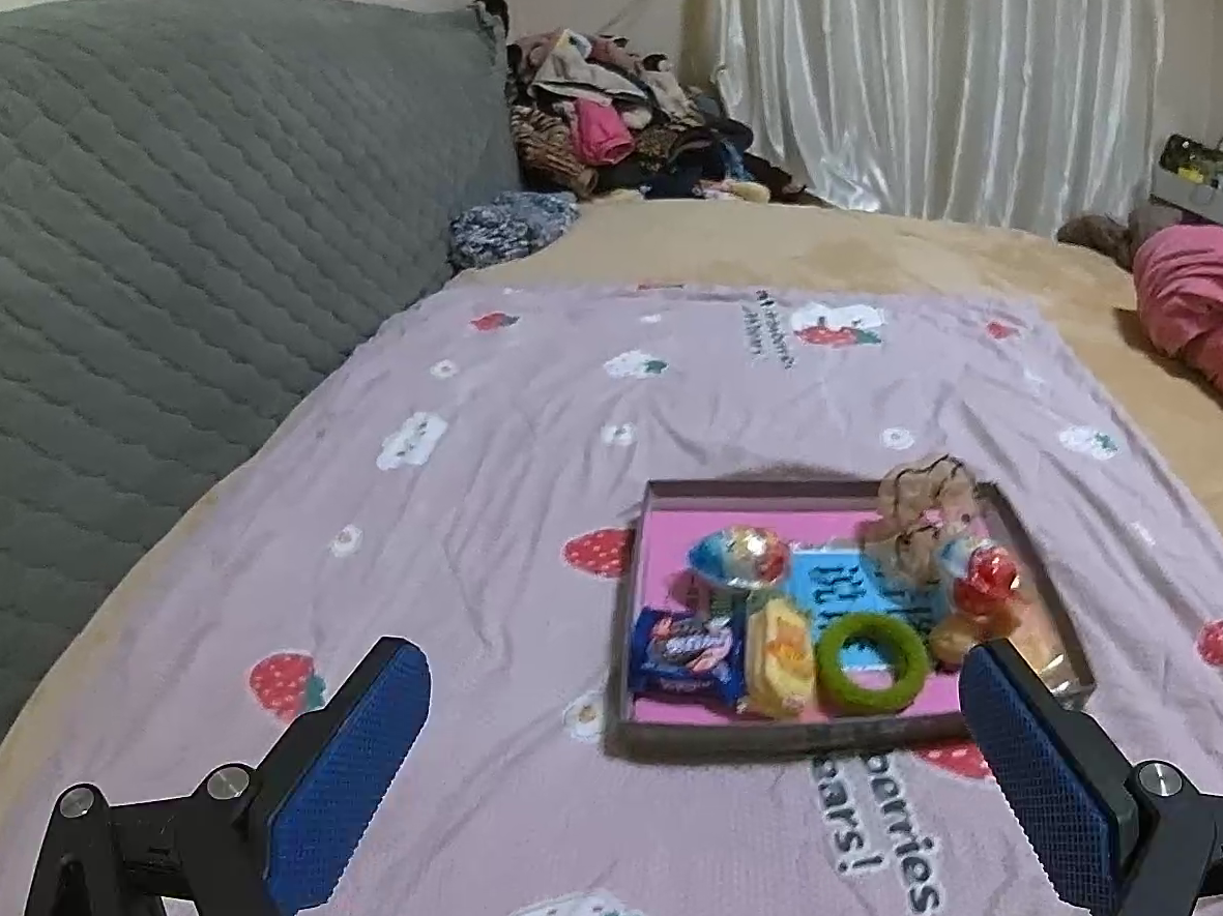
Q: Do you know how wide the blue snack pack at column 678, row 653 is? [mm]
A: 71 mm
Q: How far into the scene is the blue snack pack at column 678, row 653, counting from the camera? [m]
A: 0.386 m
